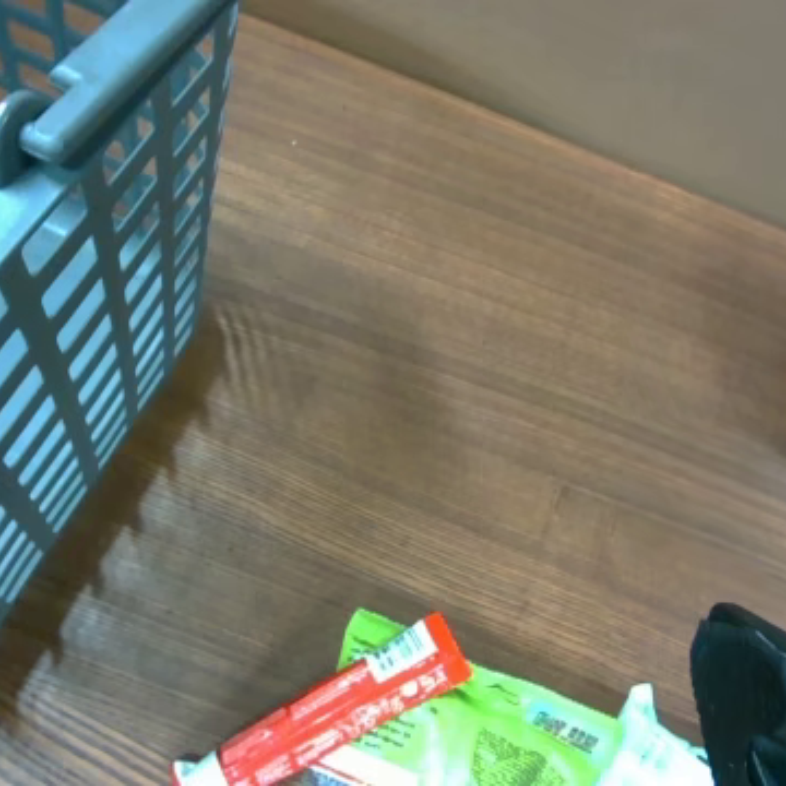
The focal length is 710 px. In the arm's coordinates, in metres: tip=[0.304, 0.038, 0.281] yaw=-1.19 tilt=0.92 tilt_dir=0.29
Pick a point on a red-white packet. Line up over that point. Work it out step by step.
Red-white packet: pixel (413, 669)
Spot straight below the gripper: (268, 716)
Gap right in the picture ≈ 0.067 m
Gap up in the picture ≈ 0.022 m
Picture right, in the arm's axes = (cos(yaw), sin(yaw)) = (cos(-1.19), sin(-1.19)) = (0.372, -0.928)
Picture up, in the arm's axes = (-sin(yaw), cos(yaw)) = (0.928, 0.372)
Move = gap right × picture right + gap up × picture up = 0.067 × (0.372, -0.928) + 0.022 × (0.928, 0.372) = (0.045, -0.054) m
New position = tip + move = (0.304, 0.038) + (0.045, -0.054) = (0.349, -0.016) m
Distance to move = √(0.045² + (-0.054)²) = 0.070 m
Lined up to begin with (within 0.02 m)? 0.070 ≥ 0.02, so no
